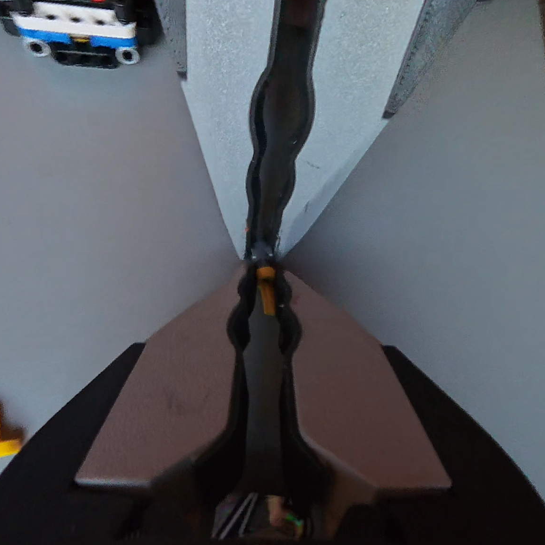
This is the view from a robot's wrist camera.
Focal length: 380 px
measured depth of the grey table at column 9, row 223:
13.7cm.
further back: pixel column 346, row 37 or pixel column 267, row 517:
Pixel column 267, row 517.
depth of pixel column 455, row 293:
17.9cm.
